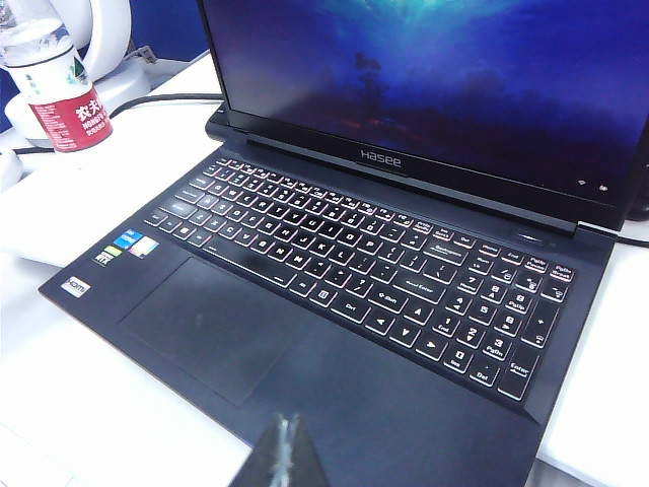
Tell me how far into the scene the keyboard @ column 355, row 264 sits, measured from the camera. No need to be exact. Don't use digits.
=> Thirty-three centimetres.
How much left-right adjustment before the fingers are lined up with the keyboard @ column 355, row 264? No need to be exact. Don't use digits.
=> Two centimetres to the right.
